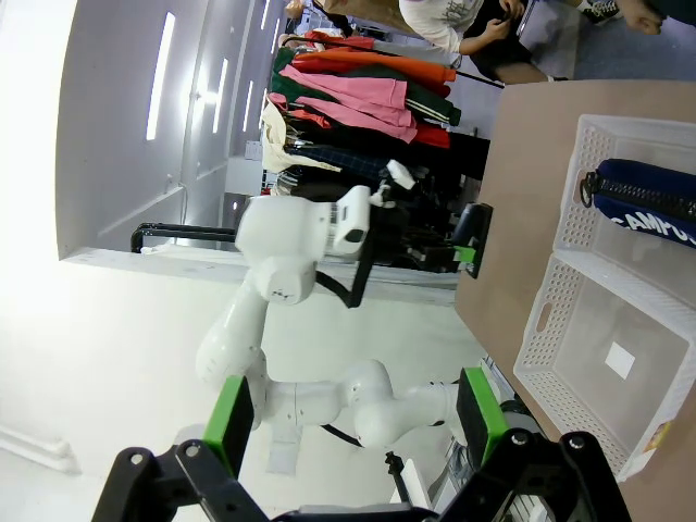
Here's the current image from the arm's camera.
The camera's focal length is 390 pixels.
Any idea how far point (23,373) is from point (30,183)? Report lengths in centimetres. roughly 131 centimetres
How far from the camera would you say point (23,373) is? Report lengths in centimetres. roughly 193 centimetres
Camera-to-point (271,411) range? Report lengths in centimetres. roughly 87 centimetres
